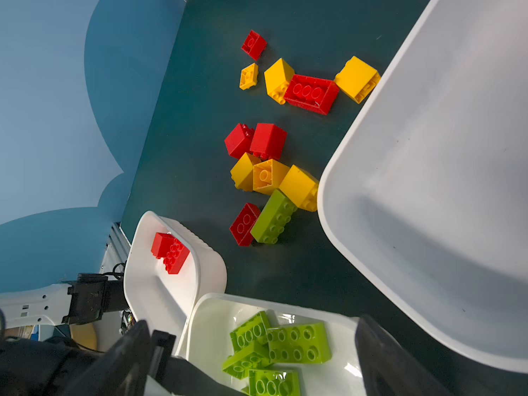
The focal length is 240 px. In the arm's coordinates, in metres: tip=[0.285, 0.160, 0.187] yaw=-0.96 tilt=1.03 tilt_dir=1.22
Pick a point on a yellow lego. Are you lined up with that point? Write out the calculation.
Yellow lego: at (357, 78)
Spot straight below the gripper: (379, 300)
Gap right in the picture ≈ 0.018 m (as if seen from straight overhead; perspective puts the point's pixel left of the landing spot)
Gap up in the picture ≈ 0.210 m
Picture right, in the arm's axes = (cos(yaw), sin(yaw)) = (cos(-0.96), sin(-0.96)) = (0.574, -0.819)
Picture up, in the arm's axes = (-sin(yaw), cos(yaw)) = (0.819, 0.574)
Move = gap right × picture right + gap up × picture up = 0.018 × (0.574, -0.819) + 0.210 × (0.819, 0.574) = (0.182, 0.106) m
New position = tip + move = (0.285, 0.160) + (0.182, 0.106) = (0.467, 0.266) m
Length of the move = √(0.182² + 0.106²) = 0.211 m
Lined up (within 0.02 m)? 0.211 ≥ 0.02, so no
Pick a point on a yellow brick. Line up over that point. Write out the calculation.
Yellow brick: at (299, 186)
Spot straight below the gripper: (379, 300)
Gap right in the picture ≈ -0.055 m
Gap up in the picture ≈ 0.109 m
Picture right, in the arm's axes = (cos(yaw), sin(yaw)) = (cos(-0.96), sin(-0.96)) = (0.574, -0.819)
Picture up, in the arm's axes = (-sin(yaw), cos(yaw)) = (0.819, 0.574)
Move = gap right × picture right + gap up × picture up = -0.055 × (0.574, -0.819) + 0.109 × (0.819, 0.574) = (0.058, 0.108) m
New position = tip + move = (0.285, 0.160) + (0.058, 0.108) = (0.343, 0.268) m
Length of the move = √(0.058² + 0.108²) = 0.123 m
Already lined up (within 0.02 m)? 0.123 ≥ 0.02, so no
